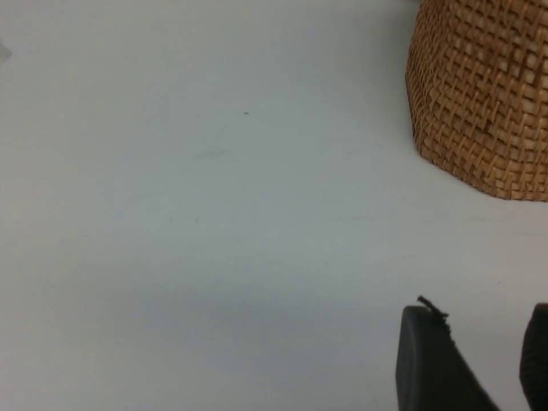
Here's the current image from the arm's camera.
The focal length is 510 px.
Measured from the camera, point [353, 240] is 27.7 centimetres away.
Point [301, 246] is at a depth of 27.3 centimetres.
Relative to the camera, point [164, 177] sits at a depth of 31.2 centimetres.
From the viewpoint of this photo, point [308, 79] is 39.9 centimetres away.
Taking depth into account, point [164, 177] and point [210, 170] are 2.8 centimetres apart.
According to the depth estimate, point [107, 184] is 30.7 centimetres from the camera.
